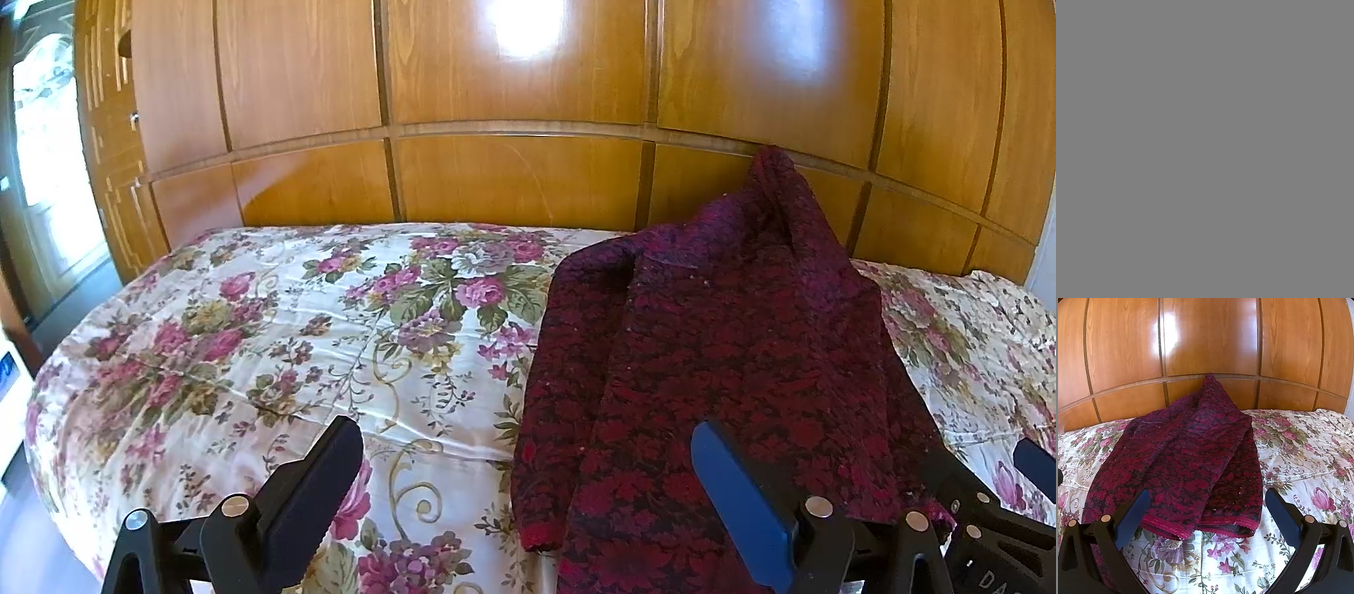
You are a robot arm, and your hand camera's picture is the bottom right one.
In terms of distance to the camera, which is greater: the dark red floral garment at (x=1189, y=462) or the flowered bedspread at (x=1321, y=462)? flowered bedspread
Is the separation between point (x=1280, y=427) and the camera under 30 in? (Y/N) Y
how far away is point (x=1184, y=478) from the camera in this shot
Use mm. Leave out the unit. 199
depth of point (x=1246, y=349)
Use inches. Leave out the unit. 18
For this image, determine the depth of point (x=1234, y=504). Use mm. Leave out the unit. 173
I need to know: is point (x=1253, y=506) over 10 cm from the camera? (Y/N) Y
